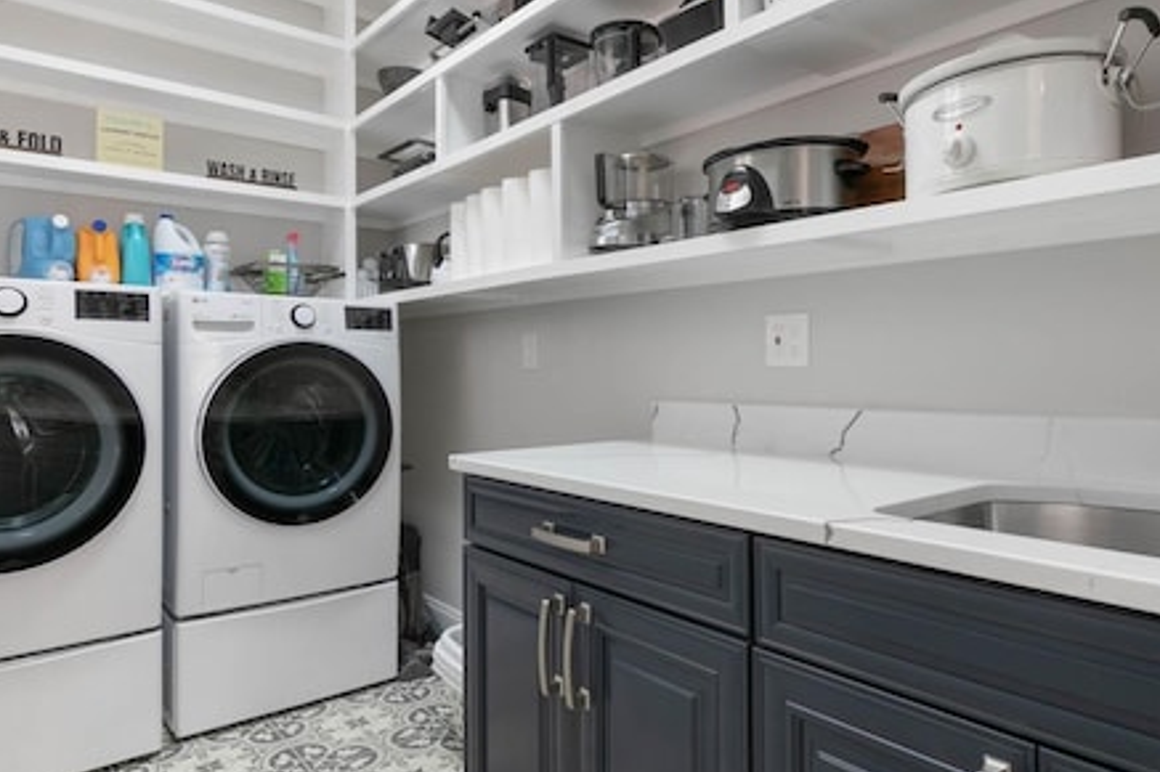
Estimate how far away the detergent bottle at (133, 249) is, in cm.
233.8
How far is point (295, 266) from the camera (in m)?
2.632
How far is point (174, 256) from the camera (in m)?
2.400
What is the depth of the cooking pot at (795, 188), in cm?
128.9
